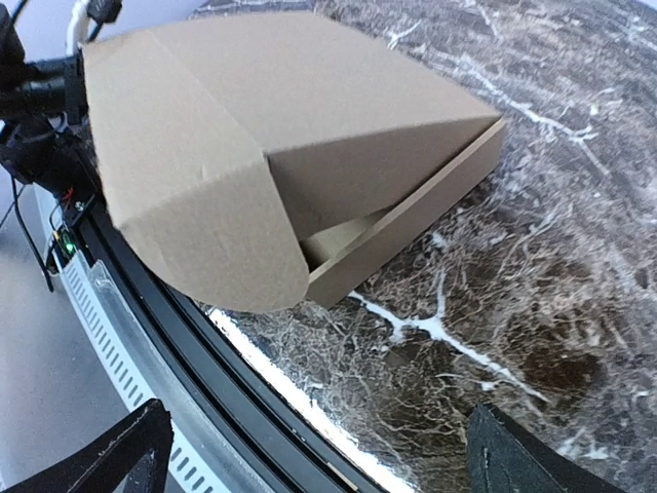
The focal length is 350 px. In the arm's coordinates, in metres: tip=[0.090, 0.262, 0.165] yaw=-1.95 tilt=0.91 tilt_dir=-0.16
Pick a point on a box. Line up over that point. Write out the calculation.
Box: pixel (277, 151)
Where the gripper would land: (380, 409)
Gap right in the image ≈ -0.013 m
Gap up in the image ≈ 0.096 m
Image right, in the arm's axes = (cos(yaw), sin(yaw)) = (cos(-1.95), sin(-1.95)) = (-0.370, -0.929)
Image up, in the arm's axes = (-sin(yaw), cos(yaw)) = (0.929, -0.370)
Move = gap right · image right + gap up · image up = -0.013 · (-0.370, -0.929) + 0.096 · (0.929, -0.370) = (0.094, -0.023) m
Goal = tip + move = (0.090, 0.262) + (0.094, -0.023) = (0.184, 0.239) m
Length of the move = √(0.094² + (-0.023)²) = 0.097 m
Lined up to begin with (within 0.02 m)? 0.097 ≥ 0.02, so no
